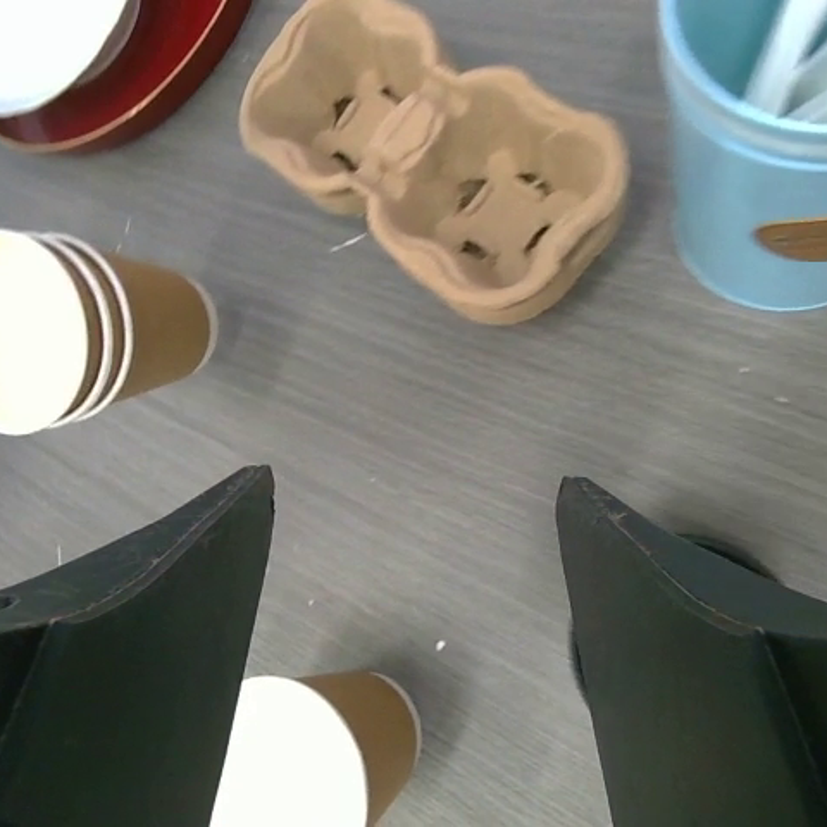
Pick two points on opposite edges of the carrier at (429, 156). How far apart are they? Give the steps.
Real span: about 9.7 cm
Endpoints: (371, 233), (500, 65)
Span in the image = sqrt((500 - 371)^2 + (233 - 65)^2) = 212 px
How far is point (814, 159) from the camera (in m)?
0.192
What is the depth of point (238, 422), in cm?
42.2
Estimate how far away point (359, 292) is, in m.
0.405
